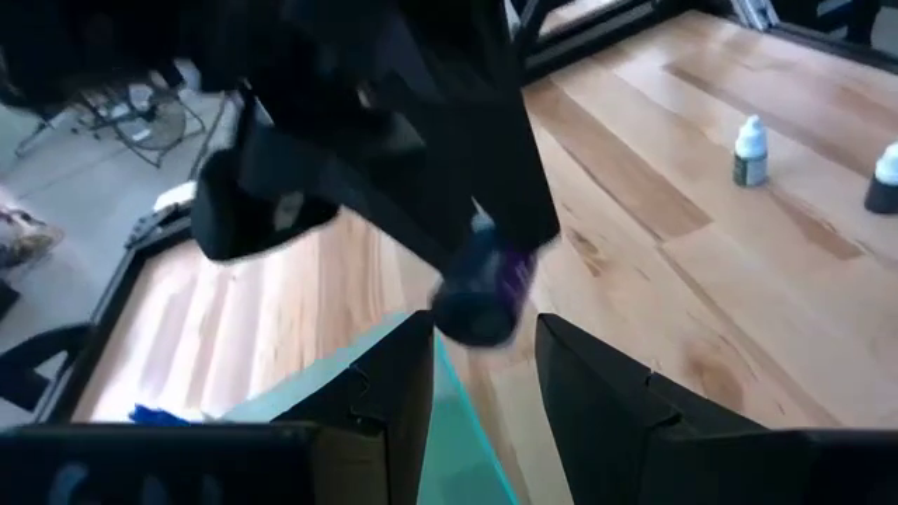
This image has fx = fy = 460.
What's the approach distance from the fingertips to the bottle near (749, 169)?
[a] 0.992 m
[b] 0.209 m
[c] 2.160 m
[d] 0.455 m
b
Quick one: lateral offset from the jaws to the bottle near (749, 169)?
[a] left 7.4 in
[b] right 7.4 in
b
